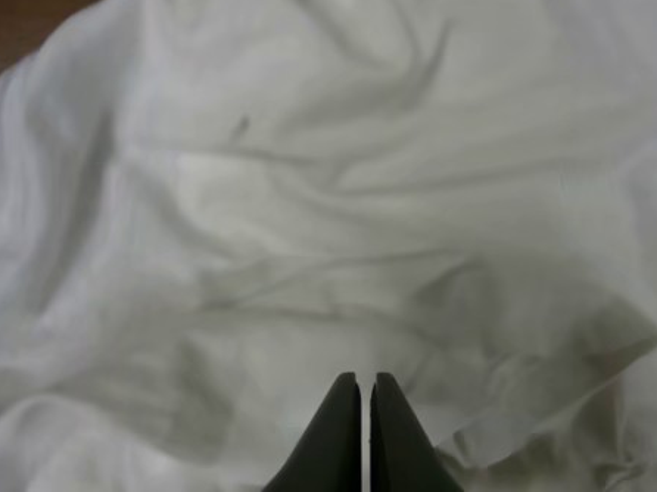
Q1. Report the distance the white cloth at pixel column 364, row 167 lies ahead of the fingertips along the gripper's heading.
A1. Still 81mm.

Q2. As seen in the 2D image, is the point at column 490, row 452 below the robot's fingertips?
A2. Yep.

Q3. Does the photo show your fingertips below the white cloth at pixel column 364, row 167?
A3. Yep.

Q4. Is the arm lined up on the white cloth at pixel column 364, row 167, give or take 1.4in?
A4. yep

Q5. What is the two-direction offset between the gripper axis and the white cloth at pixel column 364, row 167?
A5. Go 1mm to the left and 20mm up.

